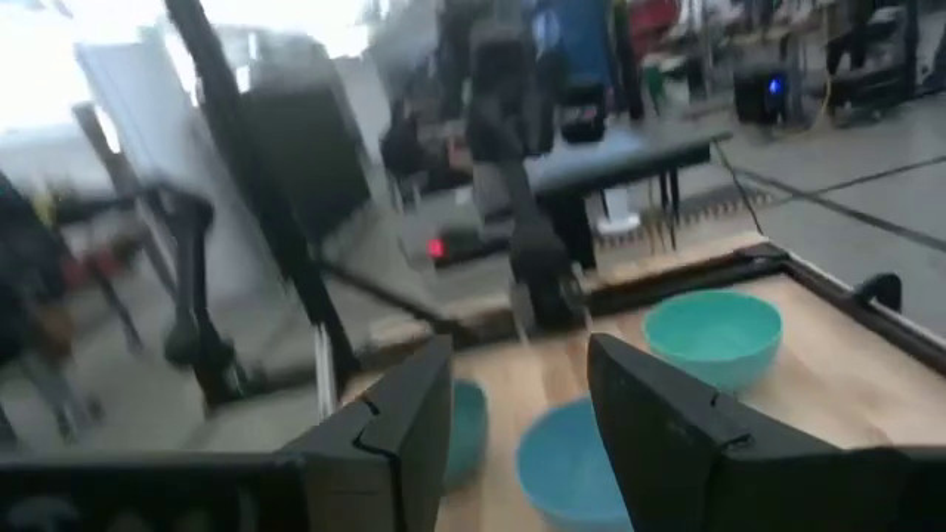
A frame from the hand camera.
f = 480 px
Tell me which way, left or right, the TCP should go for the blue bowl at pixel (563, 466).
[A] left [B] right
[B]

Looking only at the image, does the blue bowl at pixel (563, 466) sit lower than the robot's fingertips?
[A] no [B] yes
[B]

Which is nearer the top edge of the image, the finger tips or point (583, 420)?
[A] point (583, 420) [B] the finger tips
[B]

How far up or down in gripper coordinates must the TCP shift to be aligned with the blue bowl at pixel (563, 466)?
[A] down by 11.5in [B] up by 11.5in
[A]

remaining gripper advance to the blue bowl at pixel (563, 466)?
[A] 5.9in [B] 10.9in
[B]

